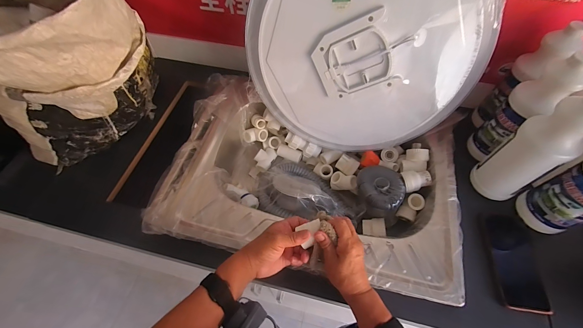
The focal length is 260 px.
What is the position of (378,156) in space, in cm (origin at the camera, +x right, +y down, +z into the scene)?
(21.2, -1.7, 64.3)

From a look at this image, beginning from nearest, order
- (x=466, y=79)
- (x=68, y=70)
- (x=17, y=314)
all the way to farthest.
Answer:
(x=68, y=70) → (x=466, y=79) → (x=17, y=314)

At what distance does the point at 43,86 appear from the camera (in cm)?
38.6

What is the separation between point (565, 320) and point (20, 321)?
1.92 meters

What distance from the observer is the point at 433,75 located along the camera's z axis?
0.49 metres

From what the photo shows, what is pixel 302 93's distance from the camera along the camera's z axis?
1.843ft

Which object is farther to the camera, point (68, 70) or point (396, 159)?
point (396, 159)

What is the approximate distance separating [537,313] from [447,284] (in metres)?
0.15

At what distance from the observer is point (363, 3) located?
1.423ft

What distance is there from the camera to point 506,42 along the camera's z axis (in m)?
0.53

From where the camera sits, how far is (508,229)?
1.768 ft

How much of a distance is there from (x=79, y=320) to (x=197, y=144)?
1.20 metres

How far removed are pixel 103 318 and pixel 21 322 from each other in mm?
363

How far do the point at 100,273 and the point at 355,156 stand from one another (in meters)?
1.35

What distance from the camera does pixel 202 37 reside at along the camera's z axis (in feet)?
2.42

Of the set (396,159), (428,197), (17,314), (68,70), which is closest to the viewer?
(68,70)

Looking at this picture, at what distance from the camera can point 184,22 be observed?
685 mm

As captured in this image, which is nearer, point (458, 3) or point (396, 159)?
point (458, 3)

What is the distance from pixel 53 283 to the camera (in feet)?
4.16

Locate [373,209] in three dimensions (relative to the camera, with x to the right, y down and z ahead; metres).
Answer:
(0.183, 0.101, 0.583)

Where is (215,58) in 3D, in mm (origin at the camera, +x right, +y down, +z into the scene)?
(-219, -302, 756)

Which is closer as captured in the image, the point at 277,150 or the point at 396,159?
the point at 396,159

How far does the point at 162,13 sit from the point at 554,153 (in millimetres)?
858
